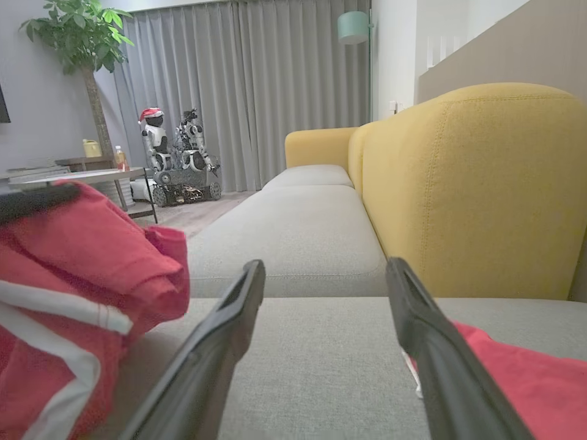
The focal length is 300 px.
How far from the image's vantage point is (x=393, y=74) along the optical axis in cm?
223.0

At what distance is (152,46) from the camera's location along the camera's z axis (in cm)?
371.5

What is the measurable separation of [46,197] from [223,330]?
205 mm

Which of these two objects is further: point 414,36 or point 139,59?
point 139,59

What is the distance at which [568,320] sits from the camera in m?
0.335

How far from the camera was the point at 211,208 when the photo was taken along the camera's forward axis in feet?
10.047

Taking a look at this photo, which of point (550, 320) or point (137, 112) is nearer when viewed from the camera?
point (550, 320)

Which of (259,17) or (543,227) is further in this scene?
(259,17)

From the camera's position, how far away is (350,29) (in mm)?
2966

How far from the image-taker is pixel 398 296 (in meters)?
0.087

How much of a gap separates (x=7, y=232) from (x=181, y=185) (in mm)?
3395

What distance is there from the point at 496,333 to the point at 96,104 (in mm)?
3934

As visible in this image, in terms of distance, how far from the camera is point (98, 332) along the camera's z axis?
0.210 metres

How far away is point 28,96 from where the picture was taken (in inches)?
108.25

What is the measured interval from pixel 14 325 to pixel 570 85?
34.14 inches

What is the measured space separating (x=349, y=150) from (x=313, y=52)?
1.610 meters

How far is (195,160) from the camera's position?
352.3 cm

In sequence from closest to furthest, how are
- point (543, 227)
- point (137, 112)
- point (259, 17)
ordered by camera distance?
point (543, 227), point (259, 17), point (137, 112)

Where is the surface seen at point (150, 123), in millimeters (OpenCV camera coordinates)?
(-1618, -1085, 3659)

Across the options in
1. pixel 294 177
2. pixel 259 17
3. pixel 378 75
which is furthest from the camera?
pixel 259 17

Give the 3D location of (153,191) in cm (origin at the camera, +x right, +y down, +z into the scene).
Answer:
(-146.8, -29.0, 334.6)

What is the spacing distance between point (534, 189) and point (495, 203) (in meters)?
0.064

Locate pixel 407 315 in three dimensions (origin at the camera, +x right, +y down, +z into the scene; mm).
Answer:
(31, 26, 79)
